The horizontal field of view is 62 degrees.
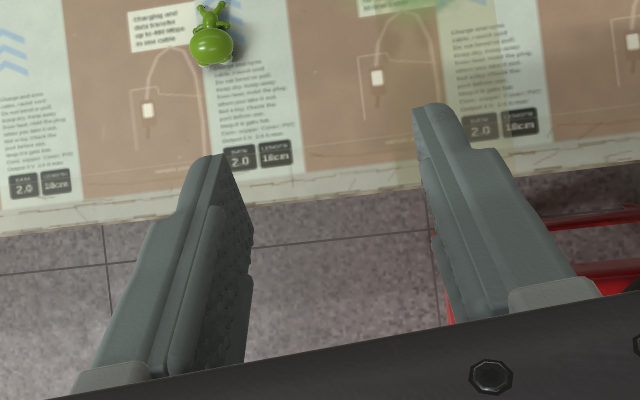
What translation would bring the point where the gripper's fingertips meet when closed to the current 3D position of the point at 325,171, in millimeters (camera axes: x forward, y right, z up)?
(70, 0, 4)

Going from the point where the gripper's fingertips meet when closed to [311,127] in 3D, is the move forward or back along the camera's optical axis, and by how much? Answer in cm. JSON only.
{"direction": "forward", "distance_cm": 7.1}

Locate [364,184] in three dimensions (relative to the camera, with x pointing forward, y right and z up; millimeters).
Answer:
(222, 19, 6)

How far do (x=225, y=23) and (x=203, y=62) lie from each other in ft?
0.06

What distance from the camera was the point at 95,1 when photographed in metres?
0.23

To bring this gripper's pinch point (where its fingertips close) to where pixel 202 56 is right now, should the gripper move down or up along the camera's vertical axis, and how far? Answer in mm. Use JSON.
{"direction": "up", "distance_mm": 51}

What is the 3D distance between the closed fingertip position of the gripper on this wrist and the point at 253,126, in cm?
8.3

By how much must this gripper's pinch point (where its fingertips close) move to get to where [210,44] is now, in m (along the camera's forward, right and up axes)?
(0.061, -0.046, 0.055)

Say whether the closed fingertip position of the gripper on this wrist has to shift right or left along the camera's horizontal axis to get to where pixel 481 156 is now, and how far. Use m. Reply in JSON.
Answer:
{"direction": "right", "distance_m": 0.032}

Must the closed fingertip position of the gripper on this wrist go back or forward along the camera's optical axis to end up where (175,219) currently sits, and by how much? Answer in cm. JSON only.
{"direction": "back", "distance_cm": 3.1}

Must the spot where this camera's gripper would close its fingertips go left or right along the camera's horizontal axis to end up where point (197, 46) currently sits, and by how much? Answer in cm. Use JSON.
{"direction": "left", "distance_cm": 5.2}

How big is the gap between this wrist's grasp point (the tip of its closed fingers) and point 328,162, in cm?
7.1

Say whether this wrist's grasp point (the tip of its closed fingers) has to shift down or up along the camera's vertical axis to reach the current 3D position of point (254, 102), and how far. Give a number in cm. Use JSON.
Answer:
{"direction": "up", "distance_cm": 3.4}

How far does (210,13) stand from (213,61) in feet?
0.07

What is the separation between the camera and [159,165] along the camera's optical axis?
0.761 ft

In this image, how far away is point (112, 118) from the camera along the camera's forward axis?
9.23 inches

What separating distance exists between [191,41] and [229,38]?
1.6cm

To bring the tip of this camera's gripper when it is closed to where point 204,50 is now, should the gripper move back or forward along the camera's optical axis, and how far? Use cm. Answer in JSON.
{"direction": "forward", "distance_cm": 6.2}

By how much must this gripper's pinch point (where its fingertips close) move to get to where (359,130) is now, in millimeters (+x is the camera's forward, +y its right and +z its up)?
(69, 14, 21)

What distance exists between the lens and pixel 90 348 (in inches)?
39.38
